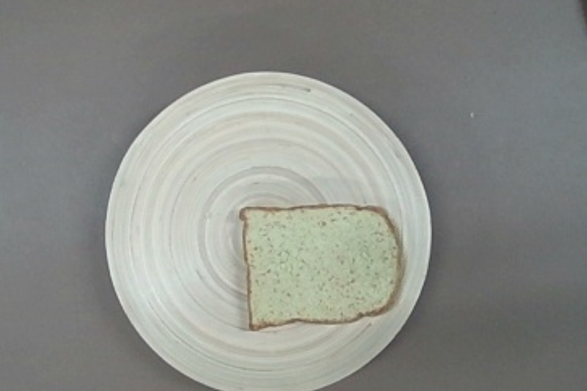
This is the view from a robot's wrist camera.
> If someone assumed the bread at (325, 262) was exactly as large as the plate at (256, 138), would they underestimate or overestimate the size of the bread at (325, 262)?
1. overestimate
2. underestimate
1
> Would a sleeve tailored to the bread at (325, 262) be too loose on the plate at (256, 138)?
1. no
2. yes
1
